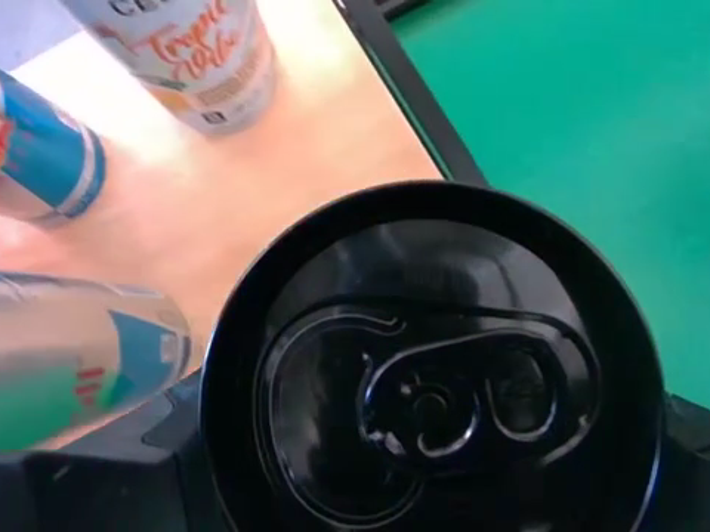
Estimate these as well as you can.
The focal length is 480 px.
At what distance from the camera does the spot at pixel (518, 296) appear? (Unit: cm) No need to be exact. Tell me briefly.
8 centimetres or so.
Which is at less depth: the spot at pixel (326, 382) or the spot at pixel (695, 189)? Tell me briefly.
That would be the spot at pixel (326, 382).
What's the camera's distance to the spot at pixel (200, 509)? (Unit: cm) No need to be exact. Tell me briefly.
It's roughly 6 centimetres from the lens.
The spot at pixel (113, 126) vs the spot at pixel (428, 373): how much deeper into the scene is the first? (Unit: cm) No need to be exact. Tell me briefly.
It's 16 centimetres deeper.
